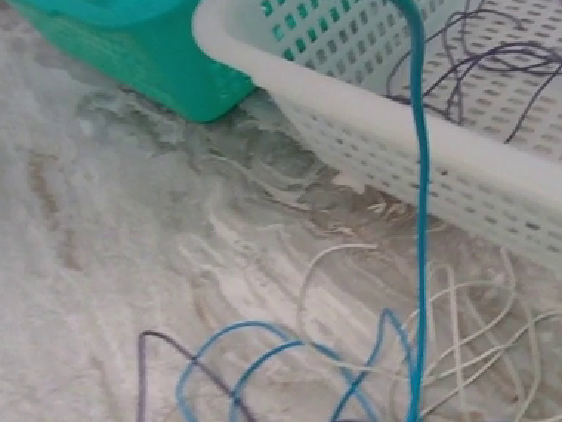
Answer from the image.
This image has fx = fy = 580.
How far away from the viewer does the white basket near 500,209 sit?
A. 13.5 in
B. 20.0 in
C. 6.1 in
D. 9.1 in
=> D. 9.1 in
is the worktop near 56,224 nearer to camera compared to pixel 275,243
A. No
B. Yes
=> A. No
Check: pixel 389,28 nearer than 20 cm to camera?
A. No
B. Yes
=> A. No
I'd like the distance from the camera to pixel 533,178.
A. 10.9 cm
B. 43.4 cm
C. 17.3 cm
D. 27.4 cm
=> C. 17.3 cm
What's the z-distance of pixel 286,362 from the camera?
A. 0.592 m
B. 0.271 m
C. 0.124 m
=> B. 0.271 m
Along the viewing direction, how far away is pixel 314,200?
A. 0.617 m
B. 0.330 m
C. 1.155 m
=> B. 0.330 m
